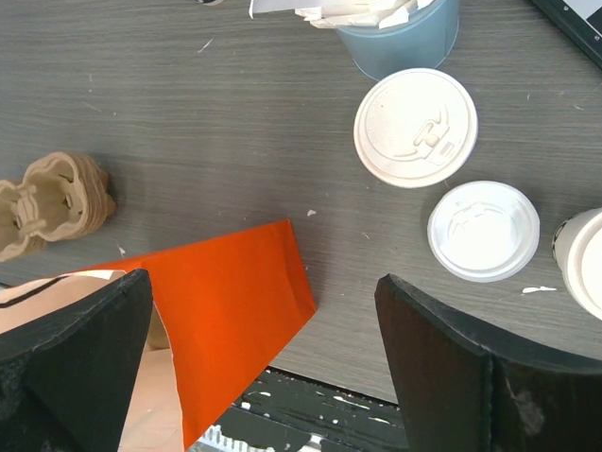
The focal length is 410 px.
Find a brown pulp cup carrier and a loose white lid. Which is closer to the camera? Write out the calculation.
Brown pulp cup carrier: pixel (41, 205), depth ≈ 53.2 cm
Loose white lid: pixel (482, 232), depth ≈ 37.7 cm
Comparison: 37.7 < 53.2
Answer: loose white lid
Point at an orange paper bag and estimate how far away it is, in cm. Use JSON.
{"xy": [226, 301], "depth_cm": 30.1}
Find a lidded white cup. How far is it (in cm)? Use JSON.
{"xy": [415, 127], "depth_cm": 30.3}
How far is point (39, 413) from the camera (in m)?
0.076
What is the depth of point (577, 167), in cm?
36.2
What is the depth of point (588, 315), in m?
0.368
